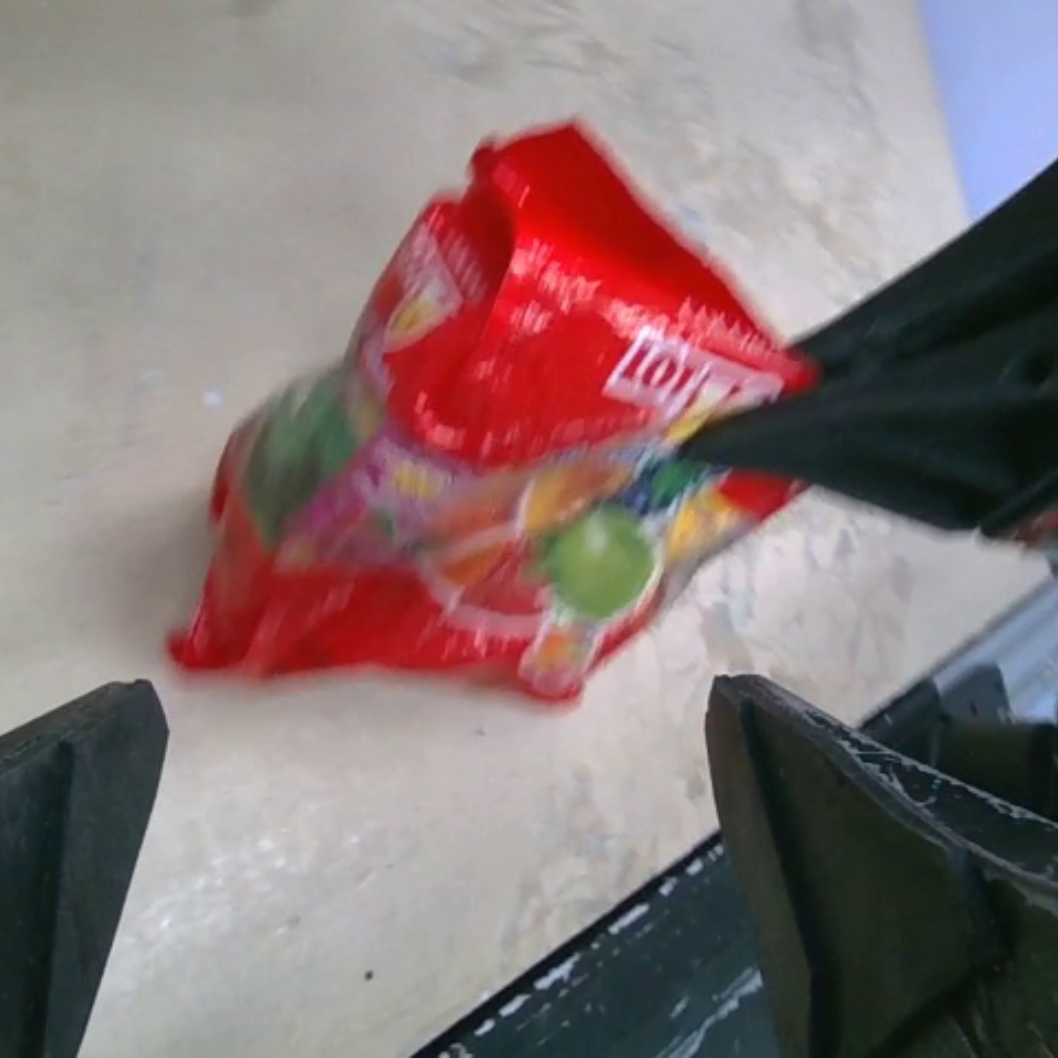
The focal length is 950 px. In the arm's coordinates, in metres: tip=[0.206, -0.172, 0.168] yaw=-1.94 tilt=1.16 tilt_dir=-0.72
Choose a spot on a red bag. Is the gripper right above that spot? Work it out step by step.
Red bag: at (468, 523)
Spot straight below the gripper: (106, 712)
Error right in the picture ≈ 0.049 m
Error up in the picture ≈ 0.043 m
Picture right, in the arm's axes = (cos(yaw), sin(yaw)) = (cos(-1.94), sin(-1.94)) = (-0.361, -0.933)
Picture up, in the arm's axes = (-sin(yaw), cos(yaw)) = (0.933, -0.361)
Move = error right × picture right + error up × picture up = 0.049 × (-0.361, -0.933) + 0.043 × (0.933, -0.361) = (0.022, -0.061) m
New position = tip + move = (0.206, -0.172) + (0.022, -0.061) = (0.228, -0.233) m
Distance to move = √(0.022² + (-0.061)²) = 0.065 m
Lined up (within 0.02 m)? 0.065 ≥ 0.02, so no
